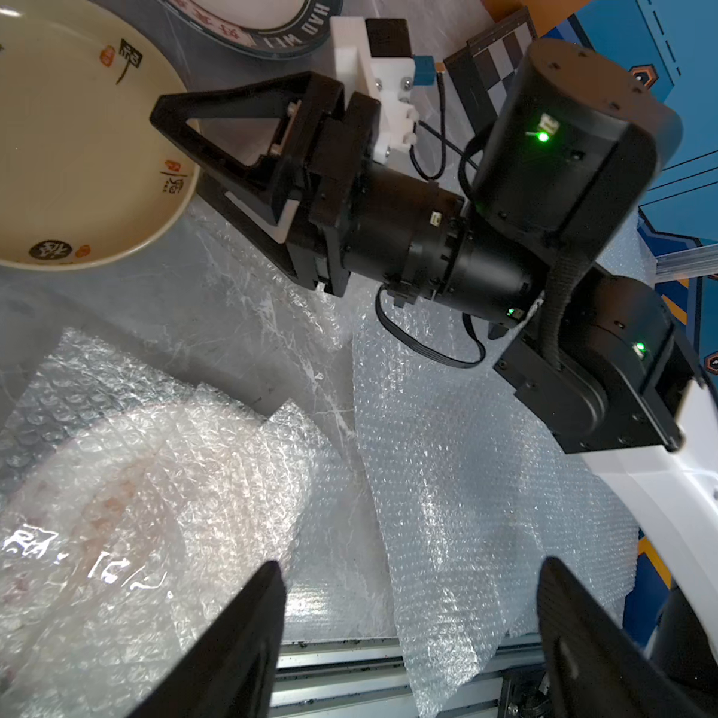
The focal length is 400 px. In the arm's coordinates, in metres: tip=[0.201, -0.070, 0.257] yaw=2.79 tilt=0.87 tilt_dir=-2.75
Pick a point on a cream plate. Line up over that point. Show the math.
Cream plate: at (6, 140)
Spot straight below the gripper: (185, 453)
Offset right in the picture ≈ -0.095 m
Offset up in the picture ≈ 0.173 m
Picture right, in the arm's axes = (cos(yaw), sin(yaw)) = (cos(2.79), sin(2.79)) = (-0.939, 0.344)
Picture up, in the arm's axes = (-sin(yaw), cos(yaw)) = (-0.344, -0.939)
Move = offset right × picture right + offset up × picture up = -0.095 × (-0.939, 0.344) + 0.173 × (-0.344, -0.939) = (0.030, -0.195) m
New position = tip + move = (0.201, -0.070) + (0.030, -0.195) = (0.231, -0.265) m
Length of the move = √(0.030² + (-0.195)²) = 0.197 m
Lined up before the move (within 0.02 m)? 0.197 ≥ 0.02, so no
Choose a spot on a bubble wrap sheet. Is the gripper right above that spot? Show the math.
Bubble wrap sheet: at (137, 495)
Spot straight below the gripper: (185, 453)
Offset right in the picture ≈ -0.026 m
Offset up in the picture ≈ -0.022 m
Picture right, in the arm's axes = (cos(yaw), sin(yaw)) = (cos(2.79), sin(2.79)) = (-0.939, 0.344)
Picture up, in the arm's axes = (-sin(yaw), cos(yaw)) = (-0.344, -0.939)
Move = offset right × picture right + offset up × picture up = -0.026 × (-0.939, 0.344) + (-0.022) × (-0.344, -0.939) = (0.032, 0.012) m
New position = tip + move = (0.201, -0.070) + (0.032, 0.012) = (0.233, -0.058) m
Length of the move = √(0.032² + 0.012²) = 0.034 m
Lined up (within 0.02 m)? 0.034 ≥ 0.02, so no
